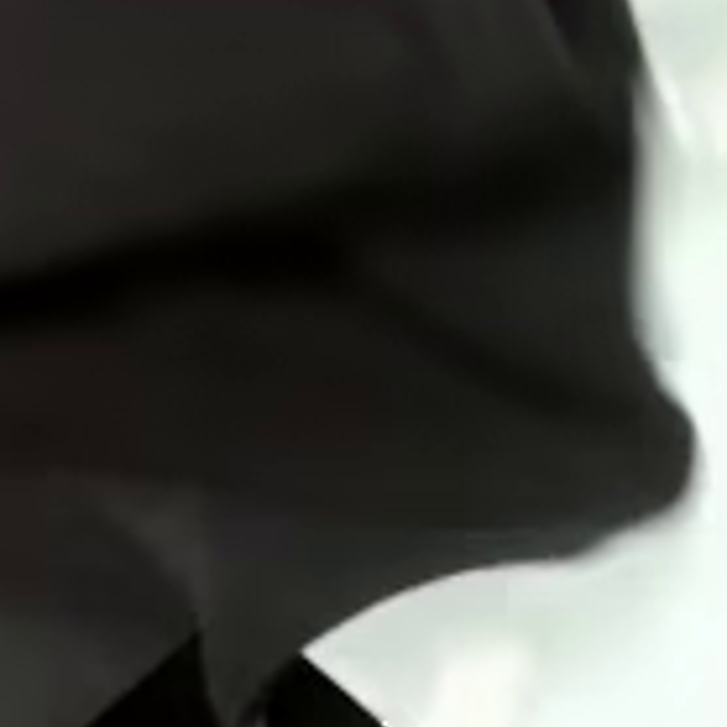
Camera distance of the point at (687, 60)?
7.7 in

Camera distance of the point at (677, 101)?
7.9 in

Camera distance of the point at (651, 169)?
8.1 in

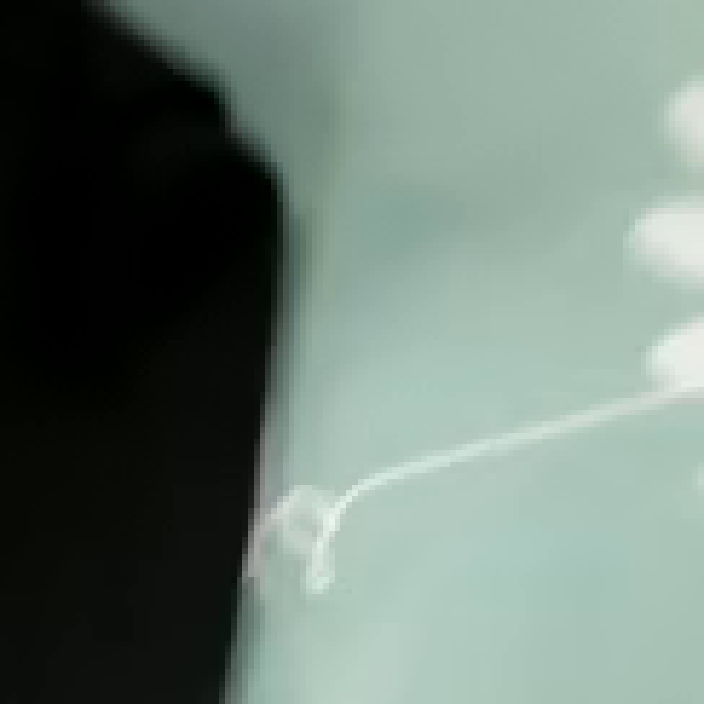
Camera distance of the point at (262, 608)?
11.1 in

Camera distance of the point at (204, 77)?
10.0 in

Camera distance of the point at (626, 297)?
9.3 in

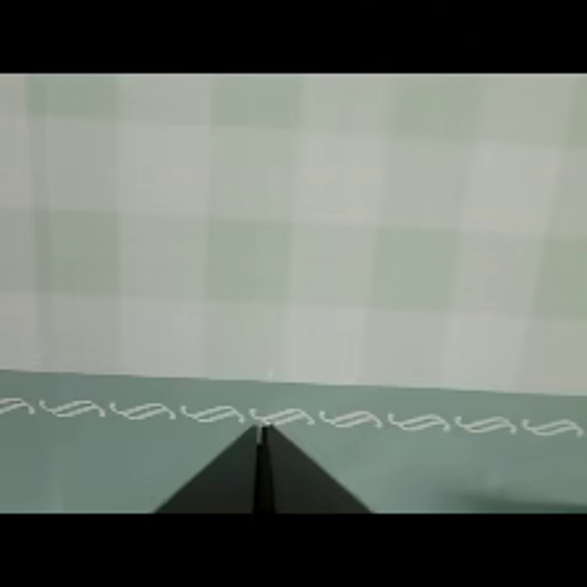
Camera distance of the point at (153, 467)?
12.9 in

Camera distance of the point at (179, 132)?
11.2 in

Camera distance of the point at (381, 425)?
12.8 in

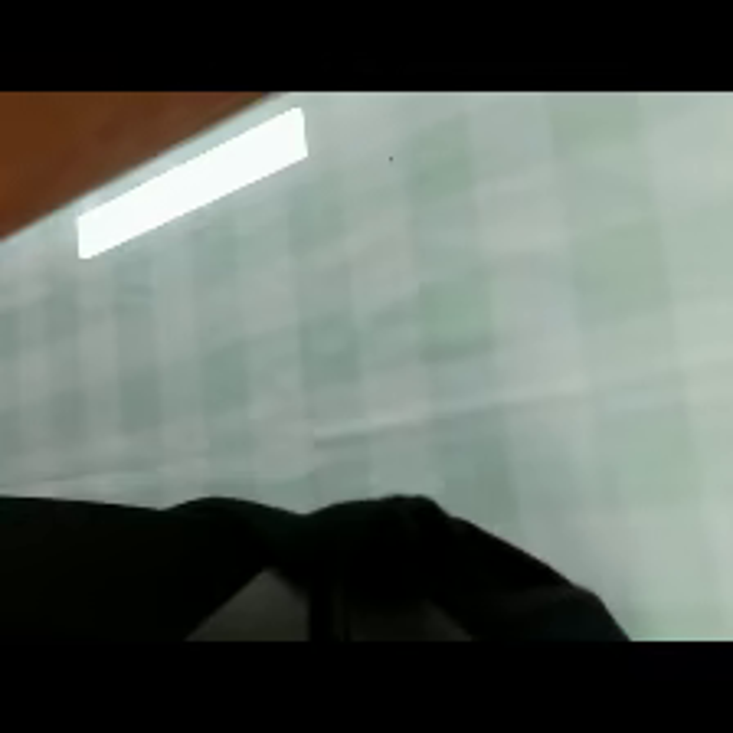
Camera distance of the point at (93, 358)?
21.3 in

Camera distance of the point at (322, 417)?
16.5 in

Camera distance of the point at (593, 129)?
13.6 in

